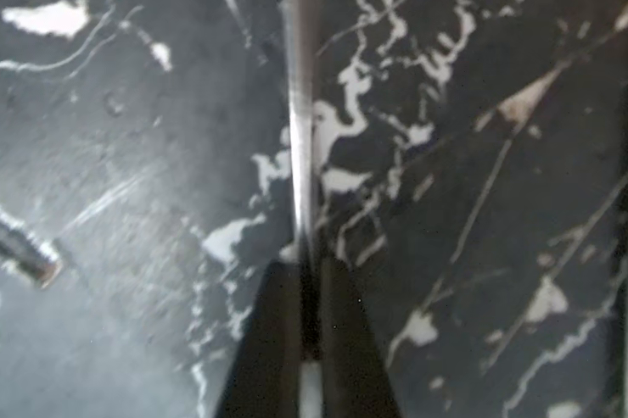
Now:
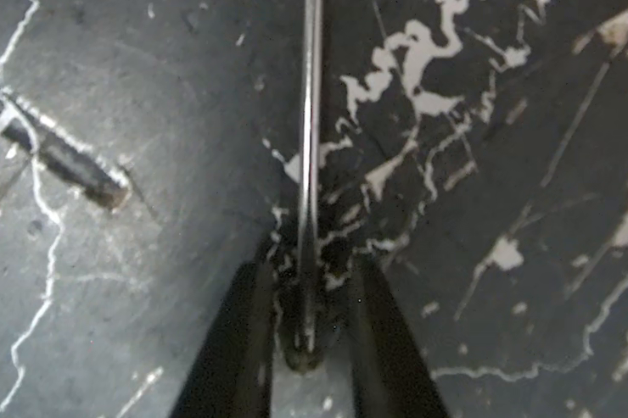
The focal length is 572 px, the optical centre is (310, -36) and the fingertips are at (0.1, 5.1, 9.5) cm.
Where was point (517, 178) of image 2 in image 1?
[427, 253]
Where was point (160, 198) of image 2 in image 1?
[88, 272]
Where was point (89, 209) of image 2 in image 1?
[22, 282]
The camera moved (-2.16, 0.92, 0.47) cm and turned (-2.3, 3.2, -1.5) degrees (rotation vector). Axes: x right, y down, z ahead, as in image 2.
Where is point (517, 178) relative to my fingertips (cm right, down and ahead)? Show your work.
Match in image 1: (427, 253)
Lens distortion: small
With the camera's turn undone = (427, 253) rotated by (2.3, -3.2, 1.5) degrees = (385, 225)
Shift in x = 385 − 517 = -132 px
Pixels from centre = 385 − 310 = 75 px
Depth = (focal length × move right − pixels from centre × move ahead) ÷ shift = (572 × (-2.16) − 75 × 0.47) ÷ (-132) = (-1235.52 − 35.25) ÷ (-132) = -1270.77 ÷ (-132) = 9.6 cm
Right of the camera ≈ 3.5 cm
Down from the camera ≈ 3.4 cm
From the fingertips = (right, down, depth) − fingertips = (3.5, 3.4, 9.6) − (0.1, 5.1, 9.5) = (3.4, -1.7, 0.1) cm
Between the fingers? maybe
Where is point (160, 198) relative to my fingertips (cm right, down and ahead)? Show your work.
Match in image 1: (88, 272)
Lens distortion: small
With the camera's turn undone = (88, 272) rotated by (2.3, -3.2, 1.5) degrees = (48, 244)
Shift in x = 48 − 160 = -112 px
Pixels from centre = 48 − 310 = -262 px
Depth = (focal length × move right − pixels from centre × move ahead) ÷ shift = (572 × (-2.16) − (-262) × 0.47) ÷ (-112) = (-1235.52 − (-123.14)) ÷ (-112) = -1112.38 ÷ (-112) = 9.9 cm
Right of the camera ≈ -2.6 cm
Down from the camera ≈ 3.8 cm
From the fingertips = (right, down, depth) − fingertips = (-2.6, 3.8, 9.9) − (0.1, 5.1, 9.5) = (-2.7, -1.3, 0.4) cm
Between the fingers? maybe
